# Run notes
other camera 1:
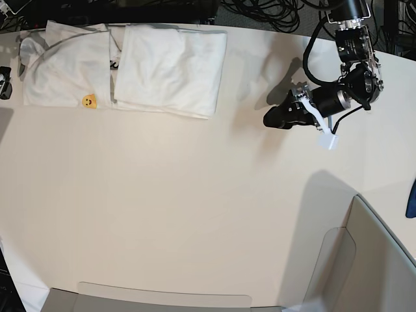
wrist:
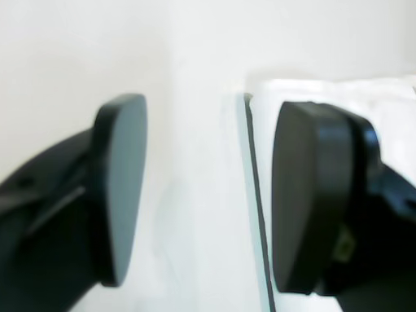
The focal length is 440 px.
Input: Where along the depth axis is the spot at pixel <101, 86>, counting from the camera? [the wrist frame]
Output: 19.7 cm.
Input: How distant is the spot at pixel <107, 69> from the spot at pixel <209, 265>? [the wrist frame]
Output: 10.8 cm.
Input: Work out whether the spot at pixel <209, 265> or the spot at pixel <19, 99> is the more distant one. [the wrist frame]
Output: The spot at pixel <209, 265>.
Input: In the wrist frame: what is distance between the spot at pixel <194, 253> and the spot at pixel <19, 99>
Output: 10.6 cm.
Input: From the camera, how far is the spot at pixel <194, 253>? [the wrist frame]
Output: 21.9 cm.
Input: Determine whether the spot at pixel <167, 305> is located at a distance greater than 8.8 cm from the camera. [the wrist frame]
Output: Yes.
